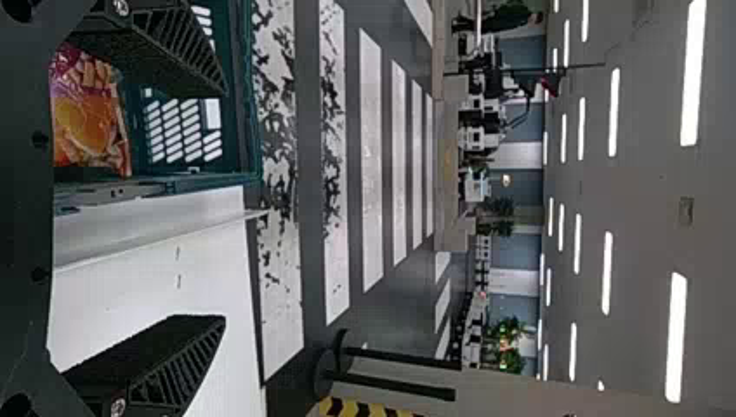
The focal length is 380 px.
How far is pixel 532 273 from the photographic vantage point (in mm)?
13054

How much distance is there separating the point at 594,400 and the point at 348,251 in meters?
1.962

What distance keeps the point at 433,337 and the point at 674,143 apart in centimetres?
462.4

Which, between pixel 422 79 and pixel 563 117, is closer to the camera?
pixel 422 79

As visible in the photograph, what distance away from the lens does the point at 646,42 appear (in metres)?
4.331

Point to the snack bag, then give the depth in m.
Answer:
(85, 112), 0.330 m

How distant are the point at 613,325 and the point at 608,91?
11.533ft

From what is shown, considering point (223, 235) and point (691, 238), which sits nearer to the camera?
point (223, 235)

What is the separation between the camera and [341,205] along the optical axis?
2.799m

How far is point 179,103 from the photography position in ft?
1.292

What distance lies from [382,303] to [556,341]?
8087 millimetres

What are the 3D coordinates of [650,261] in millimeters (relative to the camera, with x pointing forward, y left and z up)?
(4075, -3080, -600)

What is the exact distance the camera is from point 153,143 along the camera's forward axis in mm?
413

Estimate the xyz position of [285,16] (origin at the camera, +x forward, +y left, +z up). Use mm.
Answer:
(2041, 451, 1038)

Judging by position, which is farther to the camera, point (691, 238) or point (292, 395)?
point (691, 238)

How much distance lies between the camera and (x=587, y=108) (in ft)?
23.408

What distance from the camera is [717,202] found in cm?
284.9

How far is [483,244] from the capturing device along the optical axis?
1346.5 cm
